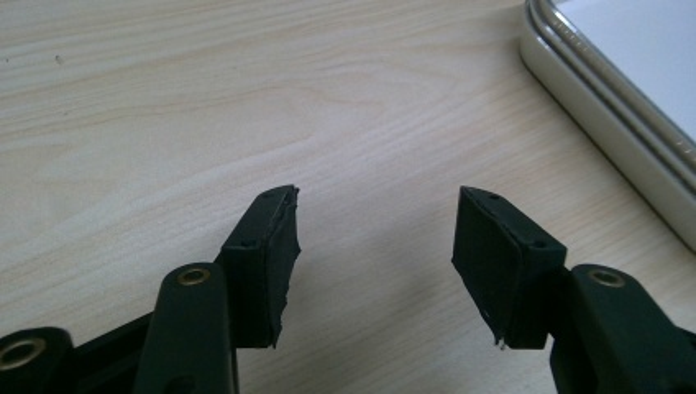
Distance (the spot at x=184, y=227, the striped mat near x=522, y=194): not in frame
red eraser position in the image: not in this picture
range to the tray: 14 cm
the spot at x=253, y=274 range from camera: 7 cm
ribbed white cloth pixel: not in frame
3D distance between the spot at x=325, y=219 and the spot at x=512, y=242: 6 cm
